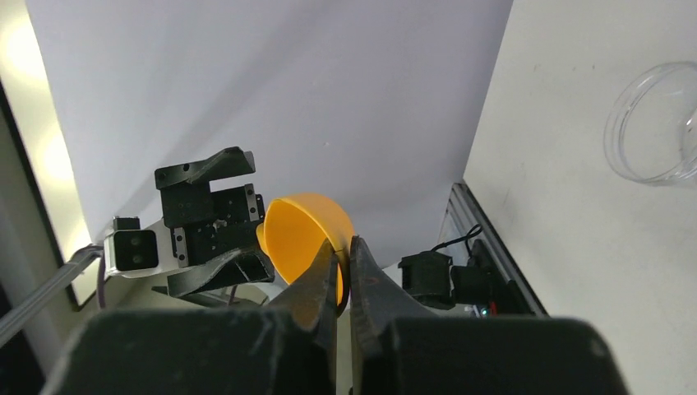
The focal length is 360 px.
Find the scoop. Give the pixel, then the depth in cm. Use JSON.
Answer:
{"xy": [298, 234], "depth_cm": 16.1}

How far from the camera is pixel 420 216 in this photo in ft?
2.915

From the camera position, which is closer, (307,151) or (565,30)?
(565,30)

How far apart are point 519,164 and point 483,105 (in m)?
0.260

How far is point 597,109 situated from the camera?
38.3 cm

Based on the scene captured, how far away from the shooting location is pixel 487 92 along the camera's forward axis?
2.272ft

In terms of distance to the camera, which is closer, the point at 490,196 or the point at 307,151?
the point at 490,196

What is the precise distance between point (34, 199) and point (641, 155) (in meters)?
2.663

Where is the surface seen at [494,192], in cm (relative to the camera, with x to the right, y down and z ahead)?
(25.3, -1.5, 61.5)

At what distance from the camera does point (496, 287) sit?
0.551m

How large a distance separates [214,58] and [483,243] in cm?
62.9

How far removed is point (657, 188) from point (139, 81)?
85.9 centimetres

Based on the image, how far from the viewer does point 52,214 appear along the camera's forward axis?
212.9 centimetres

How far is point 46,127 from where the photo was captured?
72.65 inches

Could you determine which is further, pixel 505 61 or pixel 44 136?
pixel 44 136

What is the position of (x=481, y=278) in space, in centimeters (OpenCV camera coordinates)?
(21.2, 12.5, 56.7)

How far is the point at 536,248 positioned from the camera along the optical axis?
1.539 feet

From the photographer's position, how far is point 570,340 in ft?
0.104
